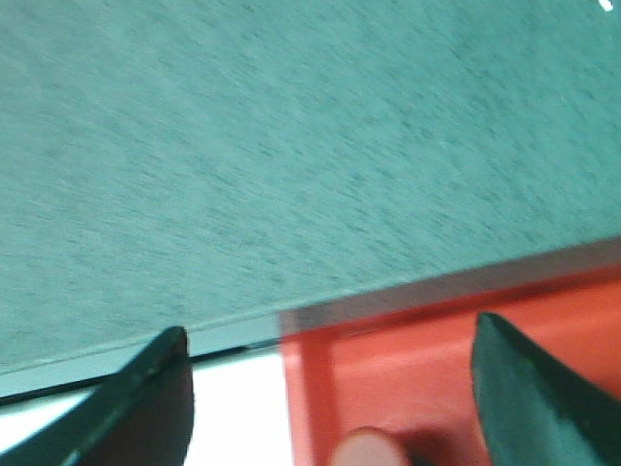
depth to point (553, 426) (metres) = 0.080
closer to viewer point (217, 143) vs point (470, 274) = point (470, 274)
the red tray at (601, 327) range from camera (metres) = 0.304
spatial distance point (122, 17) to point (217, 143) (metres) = 0.157
